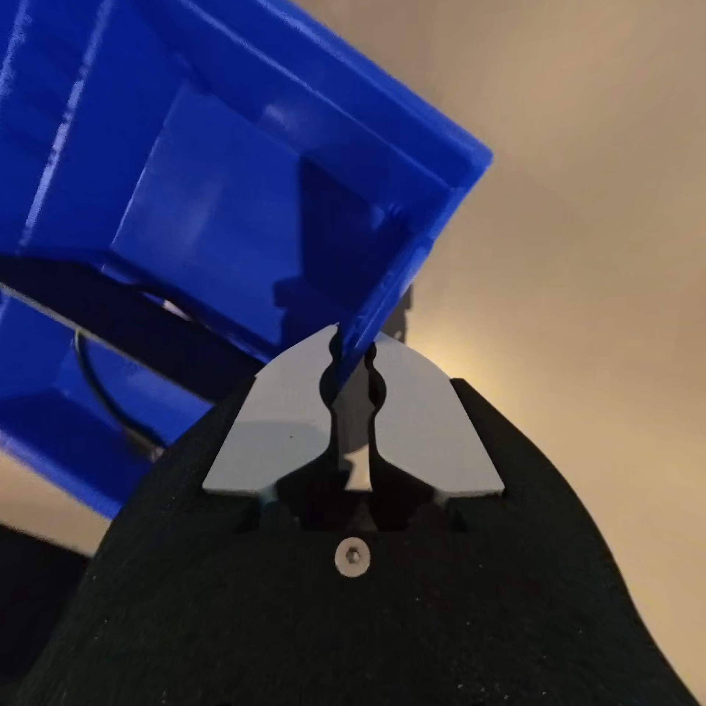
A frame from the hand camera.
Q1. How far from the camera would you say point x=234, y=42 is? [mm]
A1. About 131 mm.

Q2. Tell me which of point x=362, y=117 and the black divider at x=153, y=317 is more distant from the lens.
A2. My answer is the black divider at x=153, y=317.

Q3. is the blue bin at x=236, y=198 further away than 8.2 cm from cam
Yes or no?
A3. Yes

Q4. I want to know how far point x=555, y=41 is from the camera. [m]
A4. Point x=555, y=41 sits about 0.173 m away.

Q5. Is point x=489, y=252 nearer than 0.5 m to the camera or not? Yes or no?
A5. Yes

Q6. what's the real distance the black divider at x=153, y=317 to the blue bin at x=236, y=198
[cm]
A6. 9.7 cm

